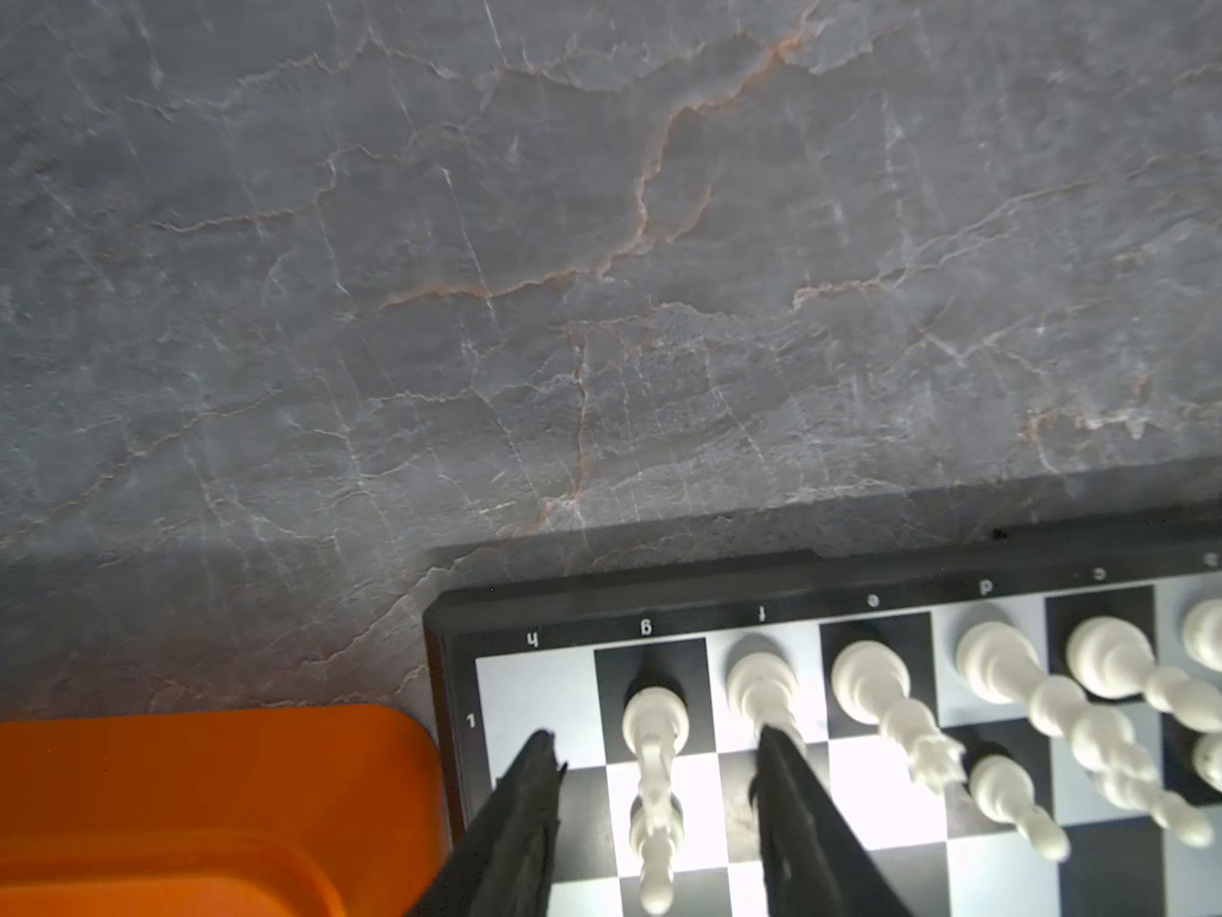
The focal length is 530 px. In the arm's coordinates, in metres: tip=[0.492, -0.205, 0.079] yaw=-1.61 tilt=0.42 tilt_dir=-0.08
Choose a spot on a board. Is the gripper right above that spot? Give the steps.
Board: at (541, 654)
Going straight down, the gripper lands at: (652, 639)
Gap right in the picture ≈ -0.031 m
Gap up in the picture ≈ -0.004 m
Picture right, in the arm's axes = (cos(yaw), sin(yaw)) = (cos(-1.61), sin(-1.61)) = (-0.039, -0.999)
Picture up, in the arm's axes = (-sin(yaw), cos(yaw)) = (0.999, -0.039)
Move = gap right · picture right + gap up · picture up = -0.031 · (-0.039, -0.999) + (-0.004) · (0.999, -0.039) = (-0.003, 0.031) m
Target = tip + move = (0.492, -0.205) + (-0.003, 0.031) = (0.489, -0.174) m
Distance to move = √((-0.003)² + 0.031²) = 0.031 m
Lined up (within 0.02 m)? 0.031 ≥ 0.02, so no
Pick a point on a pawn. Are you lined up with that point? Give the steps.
Pawn: at (1000, 786)
Going straight down, the gripper lands at: (652, 639)
Gap right in the picture ≈ 0.093 m
Gap up in the picture ≈ -0.036 m
Picture right, in the arm's axes = (cos(yaw), sin(yaw)) = (cos(-1.61), sin(-1.61)) = (-0.039, -0.999)
Picture up, in the arm's axes = (-sin(yaw), cos(yaw)) = (0.999, -0.039)
Move = gap right · picture right + gap up · picture up = 0.093 · (-0.039, -0.999) + (-0.036) · (0.999, -0.039) = (-0.040, -0.092) m
Target = tip + move = (0.492, -0.205) + (-0.040, -0.092) = (0.452, -0.297) m
Distance to move = √((-0.040)² + (-0.092)²) = 0.100 m
Lined up (within 0.02 m)? 0.100 ≥ 0.02, so no
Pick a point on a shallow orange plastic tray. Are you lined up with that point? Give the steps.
Shallow orange plastic tray: at (256, 812)
Going straight down, the gripper lands at: (652, 639)
Gap right in the picture ≈ -0.090 m
Gap up in the picture ≈ -0.027 m
Picture right, in the arm's axes = (cos(yaw), sin(yaw)) = (cos(-1.61), sin(-1.61)) = (-0.039, -0.999)
Picture up, in the arm's axes = (-sin(yaw), cos(yaw)) = (0.999, -0.039)
Move = gap right · picture right + gap up · picture up = -0.090 · (-0.039, -0.999) + (-0.027) · (0.999, -0.039) = (-0.023, 0.091) m
Target = tip + move = (0.492, -0.205) + (-0.023, 0.091) = (0.469, -0.114) m
Distance to move = √((-0.023)² + 0.091²) = 0.094 m
Lined up (within 0.02 m)? 0.094 ≥ 0.02, so no
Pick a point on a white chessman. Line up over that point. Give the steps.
White chessman: at (868, 677)
Going straight down, the gripper lands at: (652, 639)
Gap right in the picture ≈ 0.055 m
Gap up in the picture ≈ -0.006 m
Picture right, in the arm's axes = (cos(yaw), sin(yaw)) = (cos(-1.61), sin(-1.61)) = (-0.039, -0.999)
Picture up, in the arm's axes = (-sin(yaw), cos(yaw)) = (0.999, -0.039)
Move = gap right · picture right + gap up · picture up = 0.055 · (-0.039, -0.999) + (-0.006) · (0.999, -0.039) = (-0.008, -0.055) m
Target = tip + move = (0.492, -0.205) + (-0.008, -0.055) = (0.484, -0.260) m
Distance to move = √((-0.008)² + (-0.055)²) = 0.056 m
Already lined up (within 0.02 m)? 0.056 ≥ 0.02, so no
